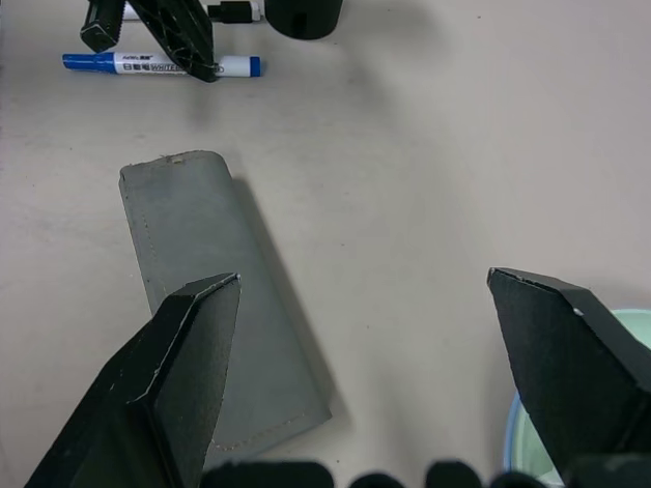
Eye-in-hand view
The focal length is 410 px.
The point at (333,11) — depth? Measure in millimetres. approximately 304 millimetres
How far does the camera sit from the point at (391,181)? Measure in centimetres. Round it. approximately 26 centimetres
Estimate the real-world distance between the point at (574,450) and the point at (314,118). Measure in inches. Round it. approximately 10 inches
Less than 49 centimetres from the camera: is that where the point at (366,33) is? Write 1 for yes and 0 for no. 1
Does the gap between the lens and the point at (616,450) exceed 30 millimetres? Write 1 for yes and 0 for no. 1
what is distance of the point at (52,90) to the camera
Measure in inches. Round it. approximately 10 inches
